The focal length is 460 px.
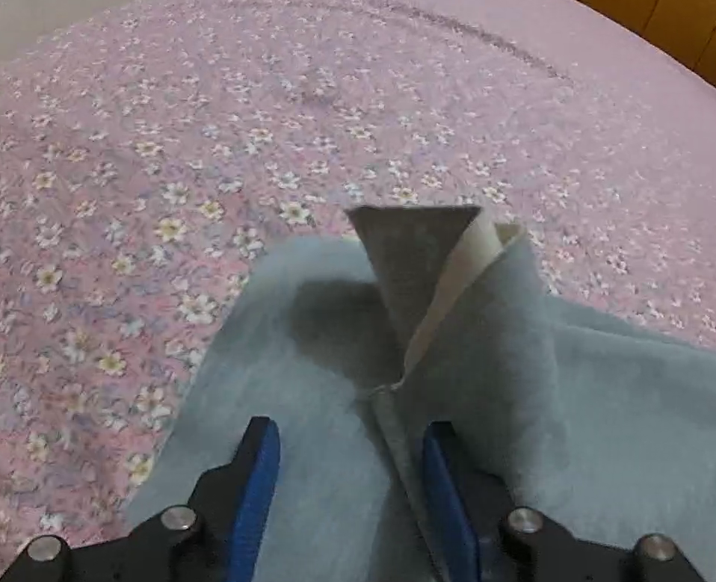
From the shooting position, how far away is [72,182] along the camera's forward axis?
0.178 meters

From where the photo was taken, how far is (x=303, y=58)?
299 mm

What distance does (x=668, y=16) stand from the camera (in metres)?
2.069

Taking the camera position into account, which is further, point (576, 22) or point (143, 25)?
point (576, 22)

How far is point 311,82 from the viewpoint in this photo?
0.904 feet

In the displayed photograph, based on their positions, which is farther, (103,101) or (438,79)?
(438,79)

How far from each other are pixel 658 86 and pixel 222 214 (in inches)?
31.03

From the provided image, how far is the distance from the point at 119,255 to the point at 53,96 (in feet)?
0.518

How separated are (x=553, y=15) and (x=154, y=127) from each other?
0.830 meters

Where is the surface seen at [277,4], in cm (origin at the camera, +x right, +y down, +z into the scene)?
(-7.4, -27.5, 37.5)

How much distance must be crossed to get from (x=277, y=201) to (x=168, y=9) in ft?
0.955

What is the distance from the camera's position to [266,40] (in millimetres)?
310

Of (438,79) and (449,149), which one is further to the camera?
(438,79)

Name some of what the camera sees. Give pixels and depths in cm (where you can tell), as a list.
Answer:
- pink flowered bedspread (218, 119): 22.9 cm
- leg cuff (442, 283)
- grey-blue pants (629, 447)

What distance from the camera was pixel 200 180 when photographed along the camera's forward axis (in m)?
0.194

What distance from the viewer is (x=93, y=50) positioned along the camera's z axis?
0.269m

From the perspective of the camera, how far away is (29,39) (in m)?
0.975

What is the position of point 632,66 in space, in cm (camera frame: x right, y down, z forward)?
(49.1, -41.0, 65.0)
